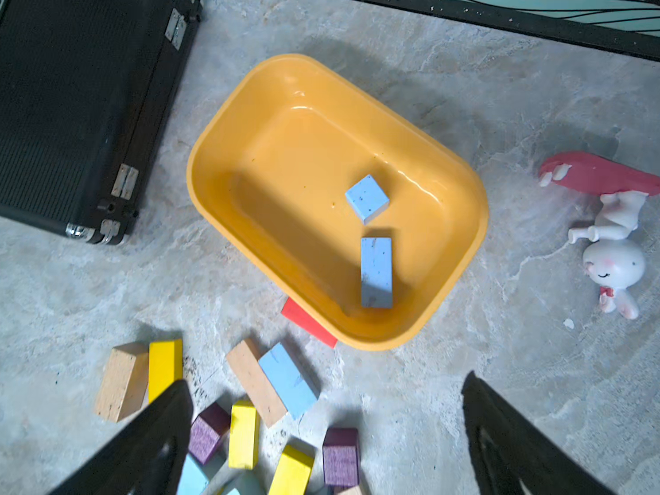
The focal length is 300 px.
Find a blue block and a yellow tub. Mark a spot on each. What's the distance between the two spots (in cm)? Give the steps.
Blue block: at (367, 198), depth ≈ 27.4 cm
Yellow tub: at (299, 134), depth ≈ 32.6 cm
Difference across the image ≈ 9.6 cm
Depth difference = 32.6 − 27.4 = 5.2 cm
Total distance = √(difference across the image² + depth difference²) = √(9.6² + 5.2²) = 10.9 cm
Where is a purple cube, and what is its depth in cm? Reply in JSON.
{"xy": [211, 425], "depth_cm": 27.1}
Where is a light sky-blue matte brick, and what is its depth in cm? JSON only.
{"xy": [290, 383], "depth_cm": 27.9}
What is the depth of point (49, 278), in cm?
35.4
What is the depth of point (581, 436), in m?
0.251
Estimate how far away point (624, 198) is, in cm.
24.1
